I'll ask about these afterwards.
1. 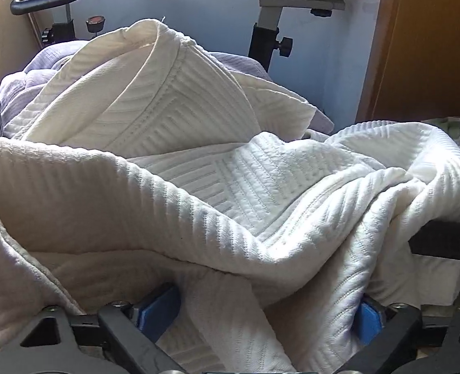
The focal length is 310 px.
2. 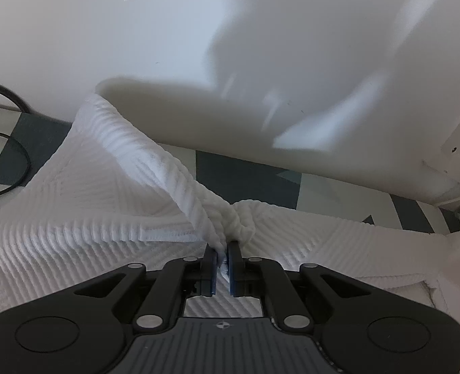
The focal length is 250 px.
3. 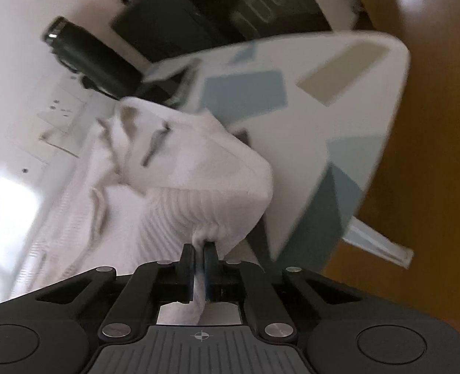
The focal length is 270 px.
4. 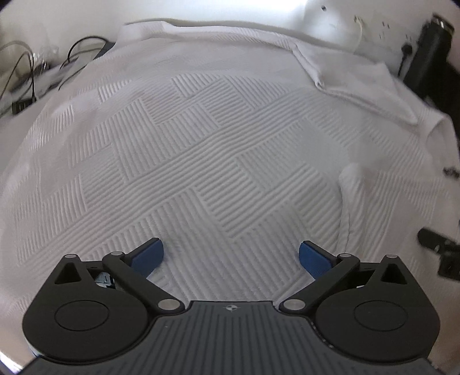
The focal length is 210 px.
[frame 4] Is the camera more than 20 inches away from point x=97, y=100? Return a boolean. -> false
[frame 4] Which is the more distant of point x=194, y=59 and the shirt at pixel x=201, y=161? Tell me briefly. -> Looks like point x=194, y=59.
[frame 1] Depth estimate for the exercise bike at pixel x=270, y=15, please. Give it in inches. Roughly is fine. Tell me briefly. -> Around 28 inches.
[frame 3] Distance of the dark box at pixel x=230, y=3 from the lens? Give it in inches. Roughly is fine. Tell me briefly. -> About 16 inches.
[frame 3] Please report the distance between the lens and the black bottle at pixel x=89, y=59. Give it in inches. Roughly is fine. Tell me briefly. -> About 19 inches.
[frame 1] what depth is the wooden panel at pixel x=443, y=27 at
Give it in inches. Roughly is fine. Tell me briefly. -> The depth is 14 inches.
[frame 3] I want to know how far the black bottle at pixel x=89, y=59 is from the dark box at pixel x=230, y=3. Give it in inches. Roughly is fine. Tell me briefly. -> Roughly 12 inches.
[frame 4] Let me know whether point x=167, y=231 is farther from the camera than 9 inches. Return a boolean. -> false
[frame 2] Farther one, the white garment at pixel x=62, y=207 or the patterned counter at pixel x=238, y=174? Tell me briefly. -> The patterned counter, I'd say.
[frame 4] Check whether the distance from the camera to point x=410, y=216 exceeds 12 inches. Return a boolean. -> false
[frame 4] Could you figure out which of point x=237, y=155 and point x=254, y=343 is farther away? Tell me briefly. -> Point x=237, y=155 is more distant.
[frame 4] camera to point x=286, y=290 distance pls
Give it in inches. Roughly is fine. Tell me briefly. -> The depth is 6 inches.
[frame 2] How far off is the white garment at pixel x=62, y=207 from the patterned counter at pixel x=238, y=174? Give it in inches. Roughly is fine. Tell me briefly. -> approx 6 inches
